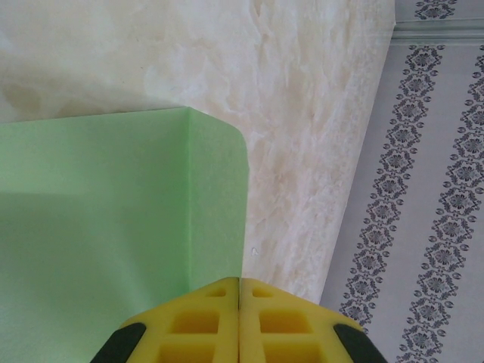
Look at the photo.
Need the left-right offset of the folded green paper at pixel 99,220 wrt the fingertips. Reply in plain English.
For the fingers to line up with the folded green paper at pixel 99,220, the hand should shift 5.4 cm to the left.

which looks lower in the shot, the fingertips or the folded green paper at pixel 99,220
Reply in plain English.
In the shot, the fingertips appear lower than the folded green paper at pixel 99,220.

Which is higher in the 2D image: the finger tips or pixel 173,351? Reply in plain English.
In the 2D image, the finger tips appear higher than pixel 173,351.

